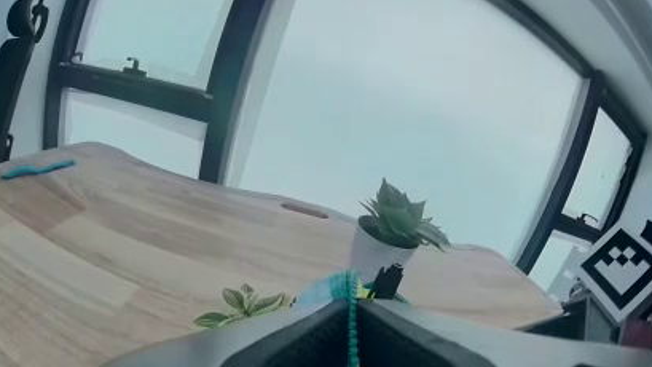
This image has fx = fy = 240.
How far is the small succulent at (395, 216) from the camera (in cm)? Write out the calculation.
True size: about 14.0 cm
Endpoints: (367, 201), (445, 245)
Size in pixels = sqrt((445 - 367)^2 + (245 - 201)^2) = 90 px
Distance = focal length * true size / size in pixels = 240 * 14.0 / 90 = 37.3 cm
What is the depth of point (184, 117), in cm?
79.4
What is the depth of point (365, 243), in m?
0.356
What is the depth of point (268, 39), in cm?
79.1
